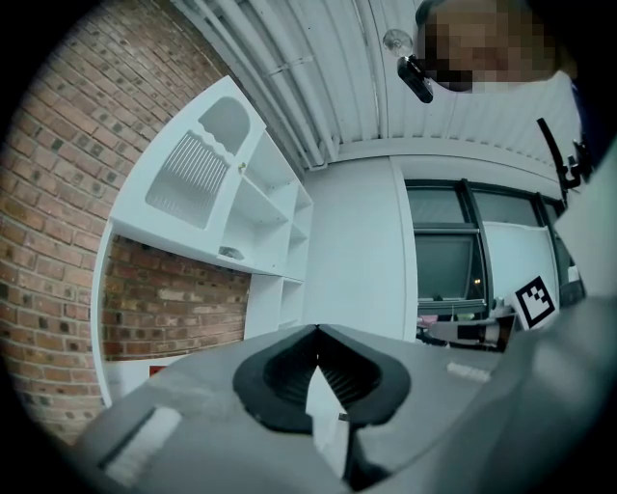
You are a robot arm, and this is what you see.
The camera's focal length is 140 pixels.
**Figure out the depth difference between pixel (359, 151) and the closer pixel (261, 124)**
878 millimetres

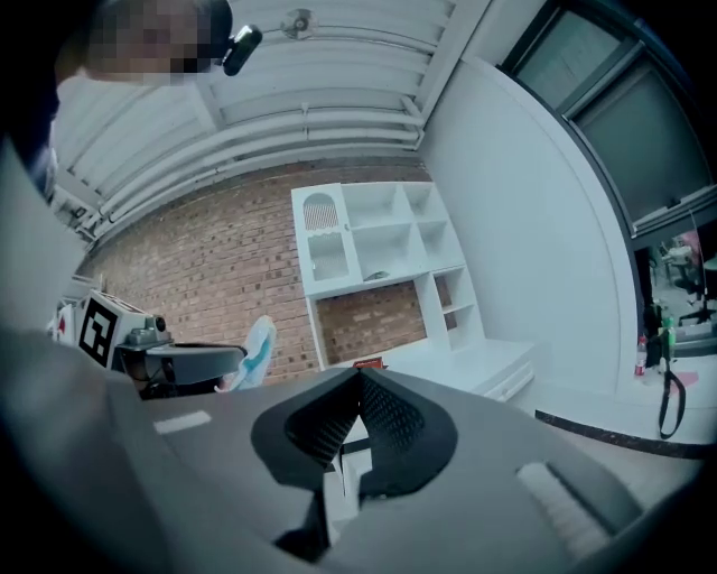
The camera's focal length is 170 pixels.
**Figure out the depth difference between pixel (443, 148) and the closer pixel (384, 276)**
194 millimetres

